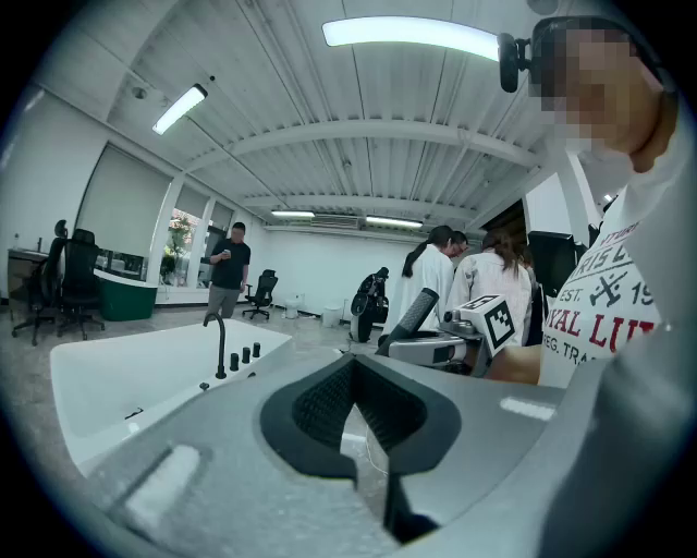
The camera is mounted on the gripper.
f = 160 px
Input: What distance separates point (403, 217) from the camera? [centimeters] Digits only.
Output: 368.2
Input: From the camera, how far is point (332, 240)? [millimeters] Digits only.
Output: 4673
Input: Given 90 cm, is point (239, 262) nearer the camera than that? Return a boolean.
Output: False
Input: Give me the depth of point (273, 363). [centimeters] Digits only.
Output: 101.7
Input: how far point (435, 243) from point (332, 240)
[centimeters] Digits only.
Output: 392.2
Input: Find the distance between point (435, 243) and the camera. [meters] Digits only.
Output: 0.973
